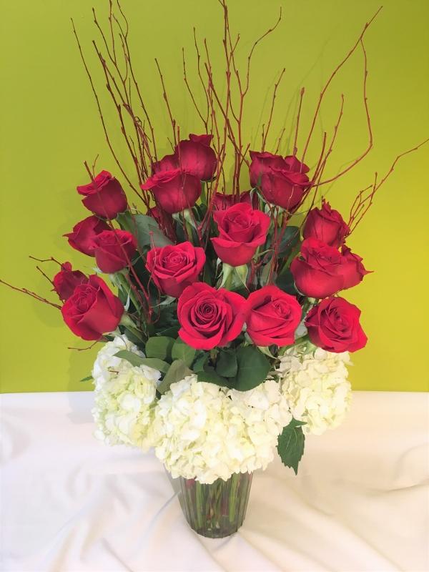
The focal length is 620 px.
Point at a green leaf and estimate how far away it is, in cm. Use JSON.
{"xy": [292, 445], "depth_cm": 82.3}
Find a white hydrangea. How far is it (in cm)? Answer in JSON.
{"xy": [217, 429], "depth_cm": 75.7}
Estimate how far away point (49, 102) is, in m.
1.03
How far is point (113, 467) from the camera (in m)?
1.09
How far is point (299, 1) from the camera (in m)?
0.99
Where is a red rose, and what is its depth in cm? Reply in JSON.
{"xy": [209, 316], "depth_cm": 70.0}
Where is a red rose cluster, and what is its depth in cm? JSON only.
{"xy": [222, 241], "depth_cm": 69.8}
